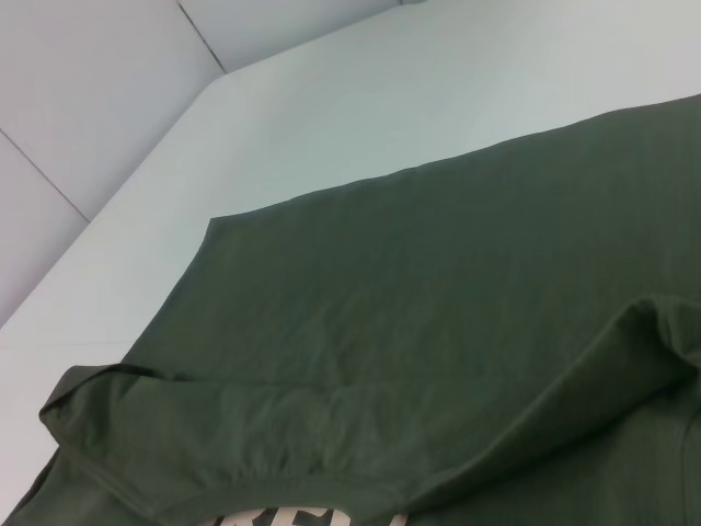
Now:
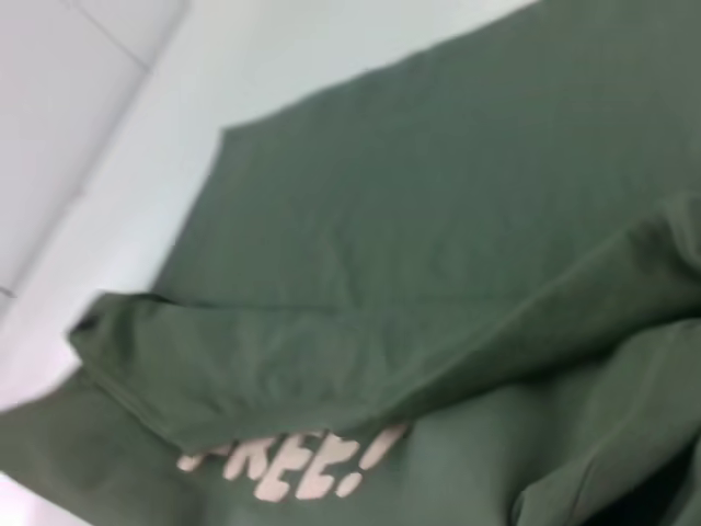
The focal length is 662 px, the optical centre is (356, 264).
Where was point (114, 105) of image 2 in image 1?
[35, 249]
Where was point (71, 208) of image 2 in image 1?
out of view
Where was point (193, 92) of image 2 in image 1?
[123, 250]
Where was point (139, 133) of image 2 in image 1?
[57, 283]
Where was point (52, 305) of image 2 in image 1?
out of view
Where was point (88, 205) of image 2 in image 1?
out of view
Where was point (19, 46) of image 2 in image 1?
out of view
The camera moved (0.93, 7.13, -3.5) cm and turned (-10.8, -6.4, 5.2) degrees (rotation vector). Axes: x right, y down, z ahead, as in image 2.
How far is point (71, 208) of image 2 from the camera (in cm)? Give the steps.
Same point in image 1: out of view, so can't triangulate
Depth by eye ≈ 93.4 cm
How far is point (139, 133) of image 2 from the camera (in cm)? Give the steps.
Same point in image 1: (57, 283)
Lens distortion: small
With the camera's turn undone = (57, 283) rotated by (10.8, 6.4, -5.2) degrees = (137, 182)
Parallax in y = 182 - 133 = 49 px
Pixels from centre = 182 - 264 = -82 px
Depth = (focal length * move down - pixels from centre * move ahead) / parallax = (662 * 7.13 - (-82) * (-3.5)) / 49 = (4720.06 - 287) / 49 = 4433.06 / 49 = 90.5 cm
